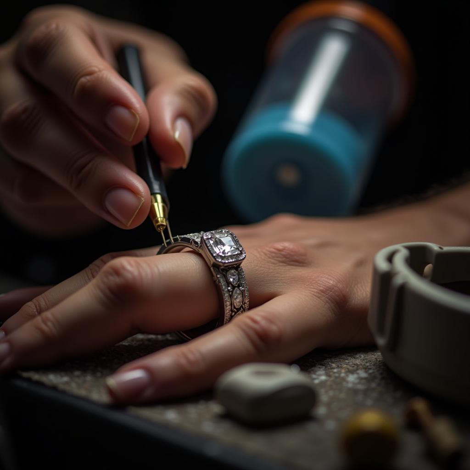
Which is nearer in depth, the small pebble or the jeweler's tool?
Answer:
It looks like the small pebble is nearer.
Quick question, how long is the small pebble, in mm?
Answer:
It's about 22 mm long.
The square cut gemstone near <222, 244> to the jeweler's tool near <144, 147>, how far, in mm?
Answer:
That's roughly 54 mm.
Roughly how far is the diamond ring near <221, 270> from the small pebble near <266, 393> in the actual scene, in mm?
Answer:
The distance is about 50 mm.
